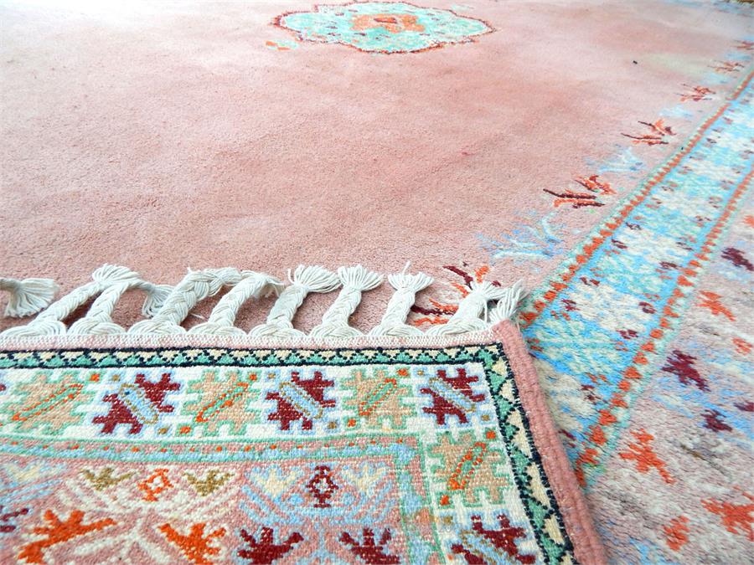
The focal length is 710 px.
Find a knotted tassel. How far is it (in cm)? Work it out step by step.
Pixel: (186, 300)
Endpoints: (128, 332), (236, 269)
Size in pixels = √((236 - 128)² + (332 - 269)²) = 125 px
Physical size ≈ 7.5 cm
Depth = focal length × physical size / size in pixels = 710 × 7.5 / 125 = 42.6 cm
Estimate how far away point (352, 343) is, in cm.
39.7
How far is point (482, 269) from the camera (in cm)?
48.3
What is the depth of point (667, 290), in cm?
47.8
